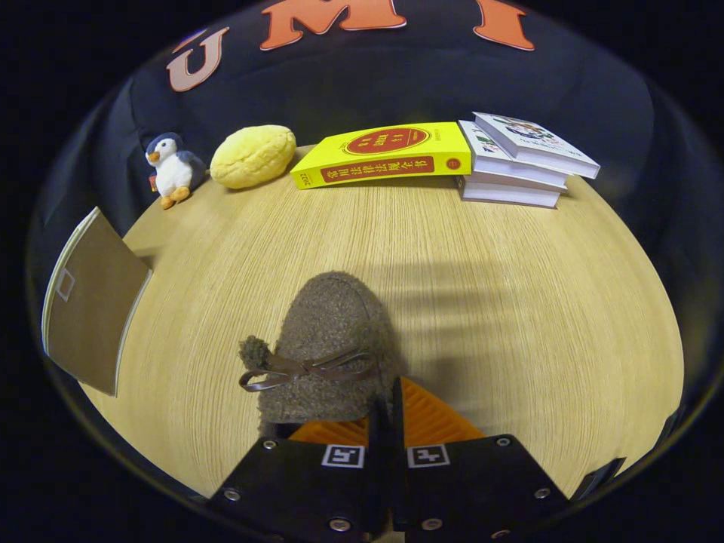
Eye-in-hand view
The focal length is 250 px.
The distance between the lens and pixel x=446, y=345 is 189 mm.
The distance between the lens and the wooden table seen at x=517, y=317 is 192 mm.
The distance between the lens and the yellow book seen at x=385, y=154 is 300 mm.
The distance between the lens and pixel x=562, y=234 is 244 mm.
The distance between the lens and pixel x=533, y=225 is 259 mm.
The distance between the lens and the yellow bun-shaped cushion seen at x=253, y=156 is 351 mm.
